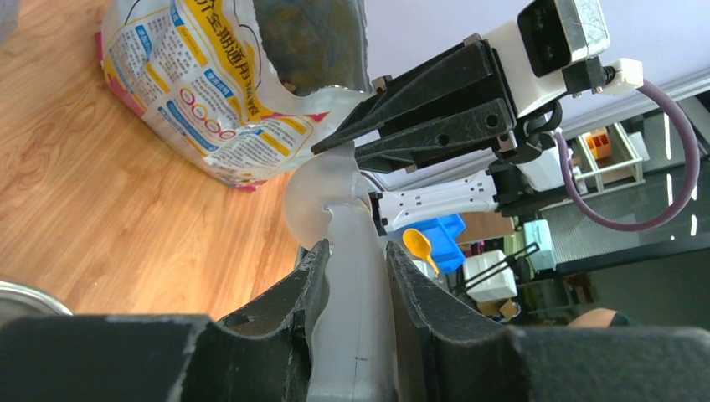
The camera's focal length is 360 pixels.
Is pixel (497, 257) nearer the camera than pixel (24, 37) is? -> no
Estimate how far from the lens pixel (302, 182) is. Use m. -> Maybe 0.197 meters.
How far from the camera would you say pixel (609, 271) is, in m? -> I'd say 3.675 meters.
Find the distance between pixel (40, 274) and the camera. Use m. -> I'd say 0.336 meters.
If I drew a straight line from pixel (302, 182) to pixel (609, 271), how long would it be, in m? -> Estimated: 4.381 meters.
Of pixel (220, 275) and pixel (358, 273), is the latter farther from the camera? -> no
